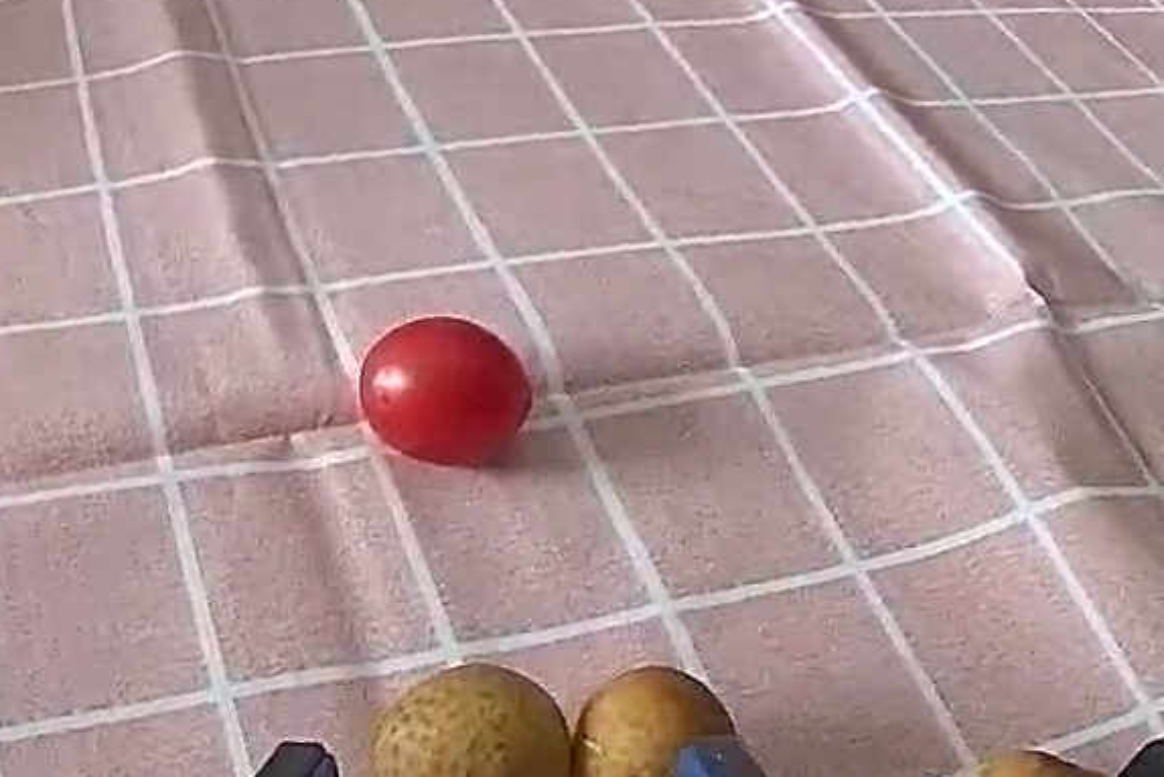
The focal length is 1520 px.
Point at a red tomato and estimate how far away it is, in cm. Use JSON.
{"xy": [443, 392], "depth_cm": 26.3}
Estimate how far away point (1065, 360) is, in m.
0.31
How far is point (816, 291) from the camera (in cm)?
32.0
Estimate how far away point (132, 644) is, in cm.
23.8
